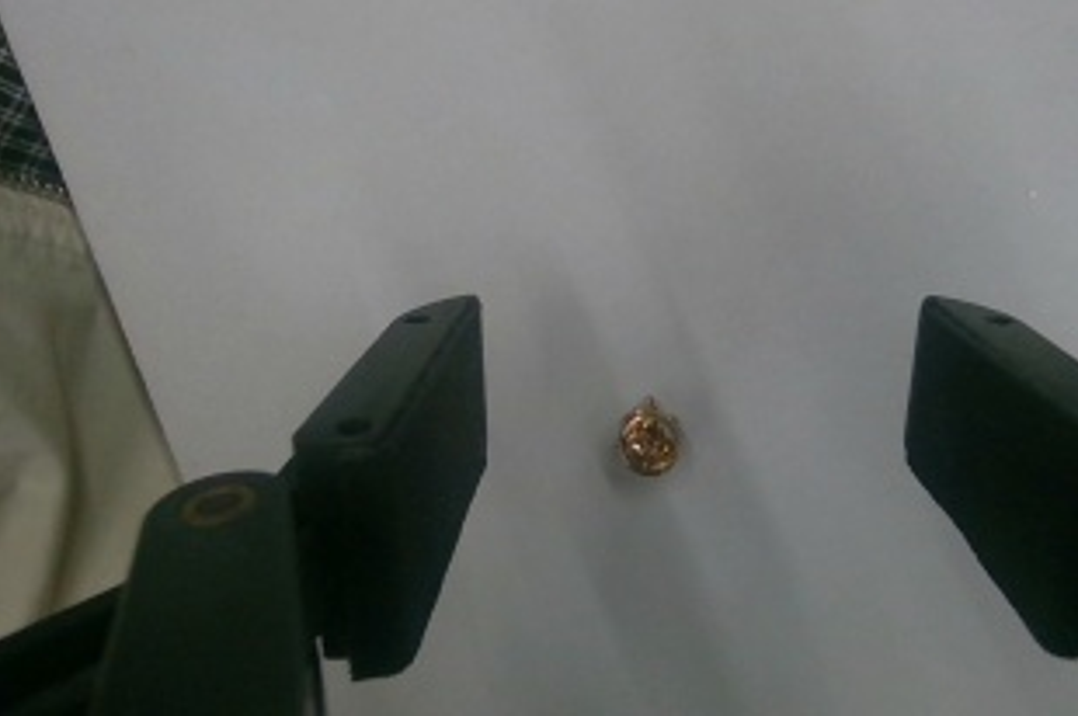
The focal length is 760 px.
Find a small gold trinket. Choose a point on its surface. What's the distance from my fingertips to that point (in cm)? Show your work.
Where the fingertips would meet: pixel (677, 356), depth ≈ 11.2 cm
Small gold trinket: pixel (648, 439), depth ≈ 14.0 cm
Ahead = object depth - fingertip depth = 14.0 - 11.2 = 2.8 cm
Right of the fingertips ≈ -0.3 cm
Down from the fingertips ≈ 1.7 cm
Total distance = sqrt(ahead^2 + right^2 + down^2) = sqrt(2.8^2 + (-0.3)^2 + 1.7^2) = 3.3 cm
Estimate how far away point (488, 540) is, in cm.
13.8
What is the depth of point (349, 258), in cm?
14.1
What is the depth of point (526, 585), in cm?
13.7
